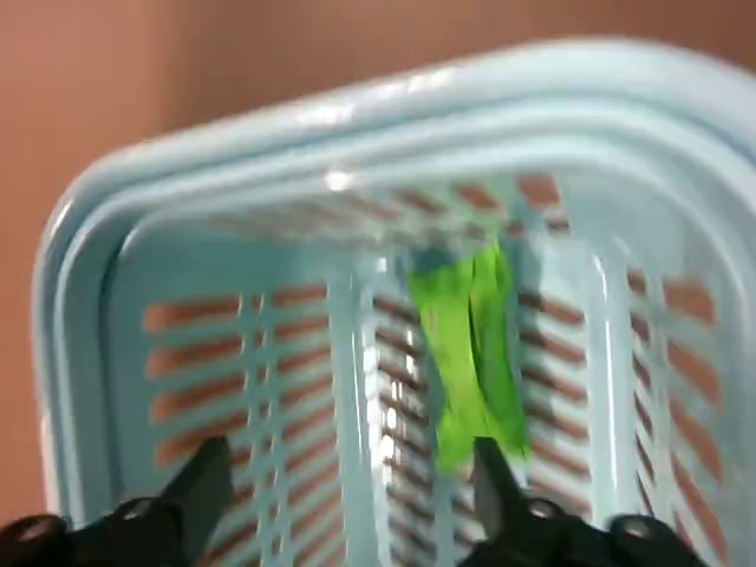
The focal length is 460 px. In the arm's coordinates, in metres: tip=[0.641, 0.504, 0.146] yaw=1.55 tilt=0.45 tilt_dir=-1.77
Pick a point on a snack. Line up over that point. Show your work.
Snack: at (473, 354)
Going straight down, the gripper lands at: (444, 379)
Error right in the picture ~ 0.017 m
Error up in the picture ~ 0.015 m
Picture right, in the arm's axes = (cos(yaw), sin(yaw)) = (cos(1.55), sin(1.55)) = (0.021, 1.000)
Picture up, in the arm's axes = (-sin(yaw), cos(yaw)) = (-1.000, 0.021)
Move = error right * picture right + error up * picture up = 0.017 * (0.021, 1.000) + 0.015 * (-1.000, 0.021) = (-0.015, 0.017) m
Target = tip + move = (0.641, 0.504) + (-0.015, 0.017) = (0.626, 0.521) m
Distance to move = sqrt((-0.015)**2 + 0.017**2) = 0.023 m
Lined up before moving (within 0.02 m)? 0.023 >= 0.02, so no
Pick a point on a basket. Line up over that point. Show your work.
Basket: at (212, 189)
Going straight down, the gripper lands at: (444, 379)
Error right in the picture ~ -0.030 m
Error up in the picture ~ 0.084 m
Picture right, in the arm's axes = (cos(yaw), sin(yaw)) = (cos(1.55), sin(1.55)) = (0.021, 1.000)
Picture up, in the arm's axes = (-sin(yaw), cos(yaw)) = (-1.000, 0.021)
Move = error right * picture right + error up * picture up = -0.030 * (0.021, 1.000) + 0.084 * (-1.000, 0.021) = (-0.085, -0.028) m
Target = tip + move = (0.641, 0.504) + (-0.085, -0.028) = (0.556, 0.476) m
Distance to move = sqrt((-0.085)**2 + (-0.028)**2) = 0.089 m
Lined up before moving (within 0.02 m)? 0.089 >= 0.02, so no
